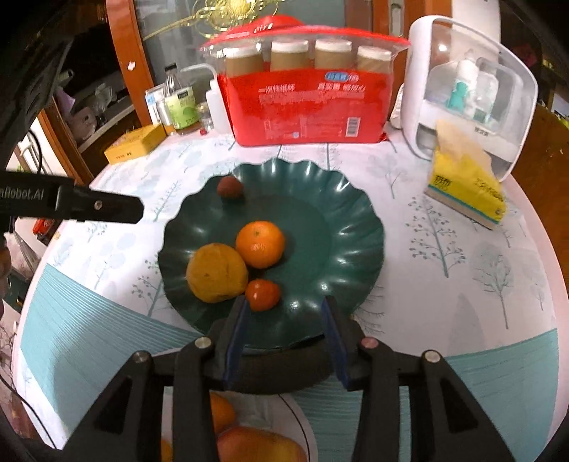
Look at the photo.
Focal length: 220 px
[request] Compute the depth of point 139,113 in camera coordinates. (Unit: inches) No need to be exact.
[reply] 20in.
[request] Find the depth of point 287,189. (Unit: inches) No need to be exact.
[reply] 11in.
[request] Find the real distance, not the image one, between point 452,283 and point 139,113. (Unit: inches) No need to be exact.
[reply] 35in.
